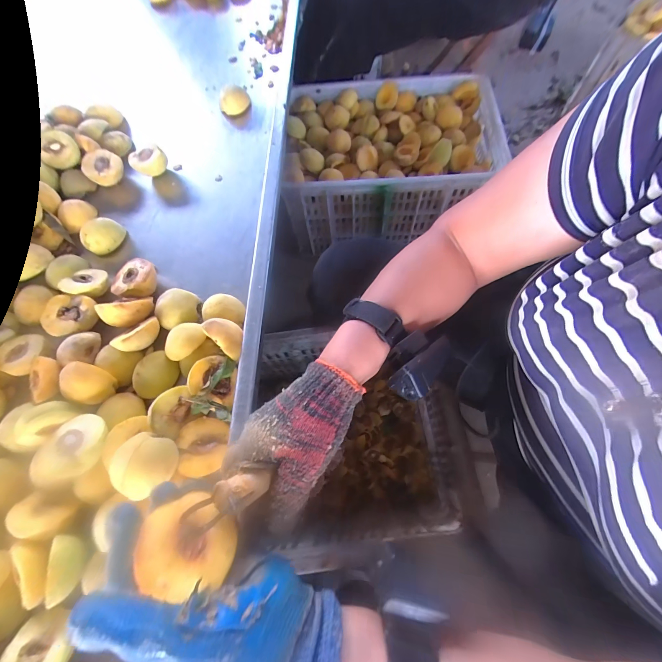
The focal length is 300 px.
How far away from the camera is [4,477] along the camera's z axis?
0.355 meters

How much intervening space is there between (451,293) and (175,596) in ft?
1.024

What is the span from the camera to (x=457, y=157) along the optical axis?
0.722m

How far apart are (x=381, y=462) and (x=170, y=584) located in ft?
1.720

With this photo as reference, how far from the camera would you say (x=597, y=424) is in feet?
0.722

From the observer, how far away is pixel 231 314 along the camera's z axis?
0.397 m

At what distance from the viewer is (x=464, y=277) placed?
0.968ft

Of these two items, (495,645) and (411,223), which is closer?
(495,645)

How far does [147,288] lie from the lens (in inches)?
16.69

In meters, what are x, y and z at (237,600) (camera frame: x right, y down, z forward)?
(-0.054, 0.156, 0.173)

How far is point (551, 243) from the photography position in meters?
0.246

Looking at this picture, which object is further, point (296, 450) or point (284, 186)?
point (284, 186)

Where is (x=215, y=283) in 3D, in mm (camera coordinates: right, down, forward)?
(-173, -71, 449)

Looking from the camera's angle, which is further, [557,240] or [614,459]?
[557,240]

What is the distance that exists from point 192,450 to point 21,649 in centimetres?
21.9

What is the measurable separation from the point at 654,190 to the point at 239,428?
0.362 m

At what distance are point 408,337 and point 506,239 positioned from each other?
11.7 centimetres

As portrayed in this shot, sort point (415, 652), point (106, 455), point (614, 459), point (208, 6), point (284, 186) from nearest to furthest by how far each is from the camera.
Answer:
point (415, 652) < point (614, 459) < point (106, 455) < point (284, 186) < point (208, 6)

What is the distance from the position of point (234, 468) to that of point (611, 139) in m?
0.327

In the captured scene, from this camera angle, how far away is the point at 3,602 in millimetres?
311

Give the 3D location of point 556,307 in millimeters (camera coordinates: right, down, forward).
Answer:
(175, -18, 232)

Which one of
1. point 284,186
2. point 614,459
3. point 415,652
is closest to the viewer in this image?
point 415,652

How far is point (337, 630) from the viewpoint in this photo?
182 mm
